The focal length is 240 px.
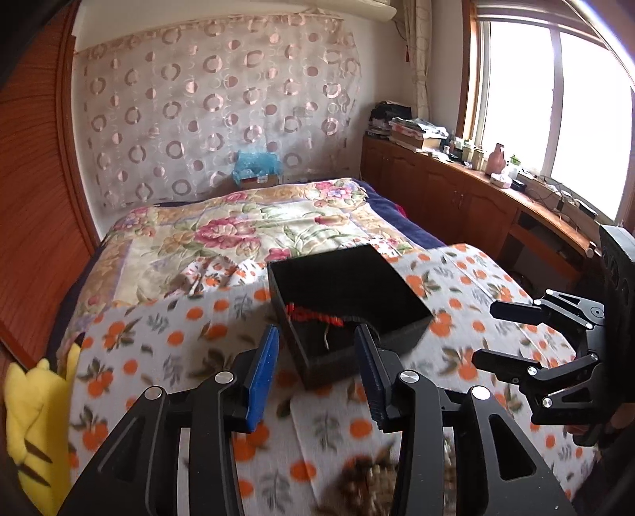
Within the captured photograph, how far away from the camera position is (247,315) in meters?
0.27

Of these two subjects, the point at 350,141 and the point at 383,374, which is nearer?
the point at 383,374

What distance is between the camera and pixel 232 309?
0.28 metres

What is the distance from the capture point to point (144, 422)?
0.168 feet

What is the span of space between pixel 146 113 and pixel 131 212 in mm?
898

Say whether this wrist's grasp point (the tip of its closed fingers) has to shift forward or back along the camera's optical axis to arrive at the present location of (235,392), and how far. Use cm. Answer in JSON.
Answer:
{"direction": "back", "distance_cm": 5.5}

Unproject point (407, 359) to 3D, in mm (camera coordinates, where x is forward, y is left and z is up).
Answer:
(234, -95, -94)

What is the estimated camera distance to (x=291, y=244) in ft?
2.97

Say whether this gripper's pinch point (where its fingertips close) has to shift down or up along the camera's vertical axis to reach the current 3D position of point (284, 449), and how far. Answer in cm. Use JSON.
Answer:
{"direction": "down", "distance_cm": 11.3}

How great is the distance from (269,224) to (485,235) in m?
1.19

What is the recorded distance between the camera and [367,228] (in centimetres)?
103.3

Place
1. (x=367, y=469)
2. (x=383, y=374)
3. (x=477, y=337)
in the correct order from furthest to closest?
1. (x=477, y=337)
2. (x=367, y=469)
3. (x=383, y=374)

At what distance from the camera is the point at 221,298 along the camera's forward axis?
0.943ft

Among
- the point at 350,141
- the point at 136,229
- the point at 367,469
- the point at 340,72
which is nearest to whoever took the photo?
the point at 367,469

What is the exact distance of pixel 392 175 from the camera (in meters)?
1.82

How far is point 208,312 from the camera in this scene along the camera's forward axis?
0.27 meters

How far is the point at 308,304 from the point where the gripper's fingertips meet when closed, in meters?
0.16

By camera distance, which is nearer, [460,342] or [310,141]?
[460,342]

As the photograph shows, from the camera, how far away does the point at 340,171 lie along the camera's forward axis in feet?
6.79

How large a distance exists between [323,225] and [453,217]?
0.91 metres

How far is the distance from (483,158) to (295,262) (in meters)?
1.68

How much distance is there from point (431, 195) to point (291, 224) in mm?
1052

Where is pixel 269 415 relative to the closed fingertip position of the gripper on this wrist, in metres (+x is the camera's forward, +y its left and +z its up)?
(0.053, 0.041, -0.092)

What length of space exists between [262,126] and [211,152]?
1.494 ft

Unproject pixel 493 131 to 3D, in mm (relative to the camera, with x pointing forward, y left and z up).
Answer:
(1322, -1398, 1098)

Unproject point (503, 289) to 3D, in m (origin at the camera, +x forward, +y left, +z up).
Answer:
(0.326, -0.317, -0.032)

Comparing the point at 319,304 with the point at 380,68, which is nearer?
the point at 319,304
